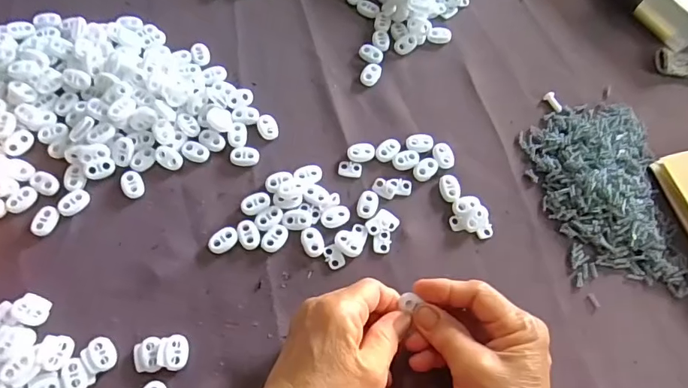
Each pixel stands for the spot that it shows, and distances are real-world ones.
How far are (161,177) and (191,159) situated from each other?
2.7cm

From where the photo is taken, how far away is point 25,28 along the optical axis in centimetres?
41.5

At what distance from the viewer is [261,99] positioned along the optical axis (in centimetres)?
40.7

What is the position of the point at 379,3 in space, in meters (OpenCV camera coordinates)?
(0.034, -0.183, 0.460)

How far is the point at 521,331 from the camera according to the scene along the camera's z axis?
0.28 metres

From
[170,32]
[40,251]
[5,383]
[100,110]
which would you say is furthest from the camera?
[170,32]

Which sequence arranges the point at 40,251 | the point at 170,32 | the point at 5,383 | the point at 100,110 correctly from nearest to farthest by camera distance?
the point at 5,383 < the point at 40,251 < the point at 100,110 < the point at 170,32

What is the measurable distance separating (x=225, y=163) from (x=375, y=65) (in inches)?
6.30

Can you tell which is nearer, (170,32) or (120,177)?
(120,177)

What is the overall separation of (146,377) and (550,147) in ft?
1.17

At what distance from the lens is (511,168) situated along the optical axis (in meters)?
0.40

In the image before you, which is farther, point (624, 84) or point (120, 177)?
point (624, 84)

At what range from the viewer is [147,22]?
0.43m

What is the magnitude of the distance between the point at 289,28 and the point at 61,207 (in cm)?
24.5

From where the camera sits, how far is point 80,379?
0.31 metres

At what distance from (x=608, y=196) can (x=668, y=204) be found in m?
0.06

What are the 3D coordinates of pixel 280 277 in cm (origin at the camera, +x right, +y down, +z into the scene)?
(-4.6, 6.0, 34.8)

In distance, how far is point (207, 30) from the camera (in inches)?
17.20

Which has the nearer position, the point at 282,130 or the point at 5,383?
the point at 5,383

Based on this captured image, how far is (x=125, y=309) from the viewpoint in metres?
0.33

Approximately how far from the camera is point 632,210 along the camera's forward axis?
377 millimetres

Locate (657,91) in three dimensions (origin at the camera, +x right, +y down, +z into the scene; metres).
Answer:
(0.293, -0.096, 0.446)

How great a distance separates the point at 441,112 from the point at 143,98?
0.25m
